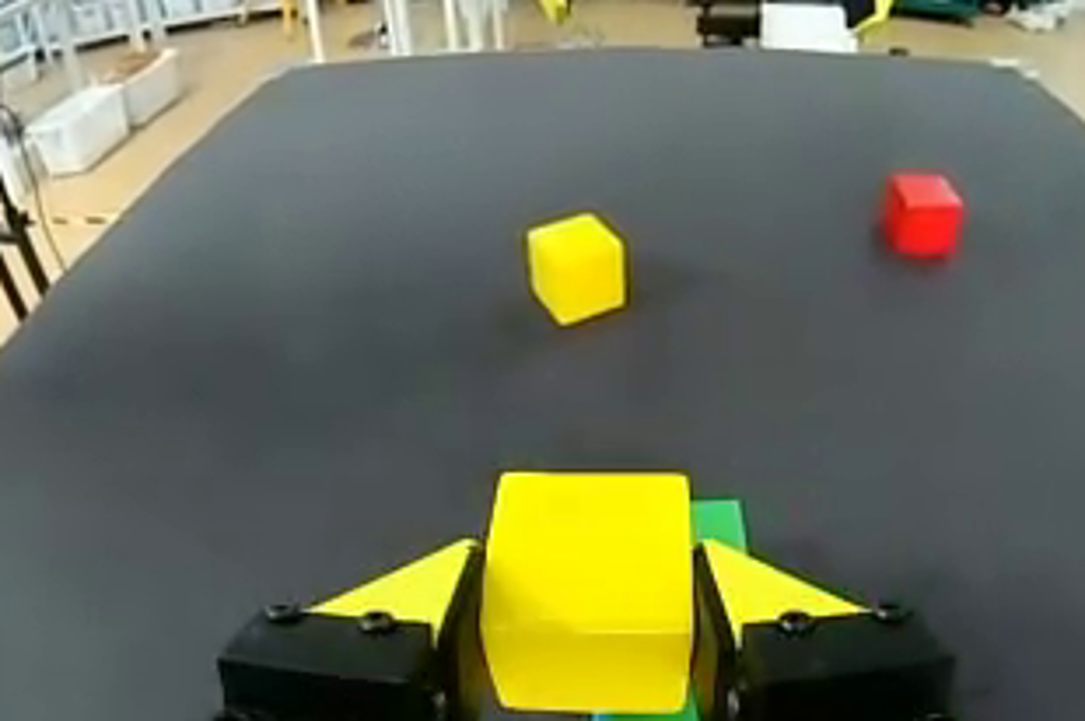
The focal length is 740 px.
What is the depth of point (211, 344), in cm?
29.7
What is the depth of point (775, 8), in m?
2.387
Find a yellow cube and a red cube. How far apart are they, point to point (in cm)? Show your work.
Yellow cube: pixel (579, 271), depth ≈ 29.9 cm
Red cube: pixel (922, 218), depth ≈ 33.0 cm
Difference across the image ≈ 16.3 cm
Depth difference = 33.0 - 29.9 = 3.1 cm
Distance = sqrt(difference across the image^2 + depth difference^2) = sqrt(16.3^2 + 3.1^2) = 16.6 cm
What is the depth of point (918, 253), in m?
0.340
